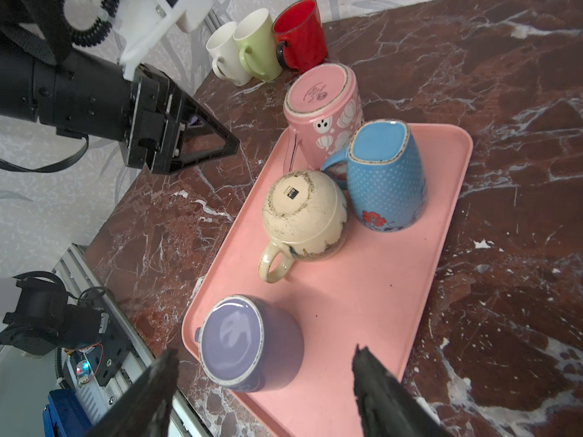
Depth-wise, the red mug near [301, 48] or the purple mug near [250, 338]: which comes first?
the purple mug

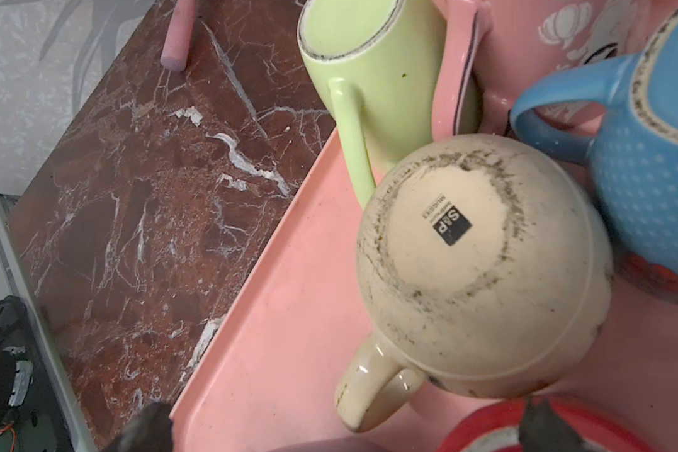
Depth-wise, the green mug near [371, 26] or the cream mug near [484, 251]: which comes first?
the cream mug

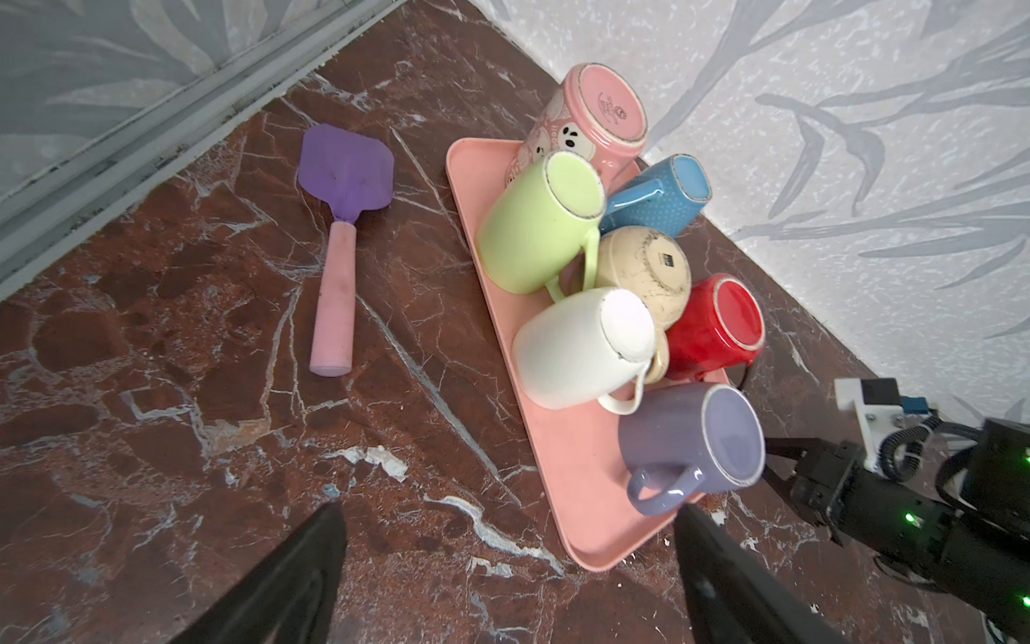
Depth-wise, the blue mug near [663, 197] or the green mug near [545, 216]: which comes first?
the green mug

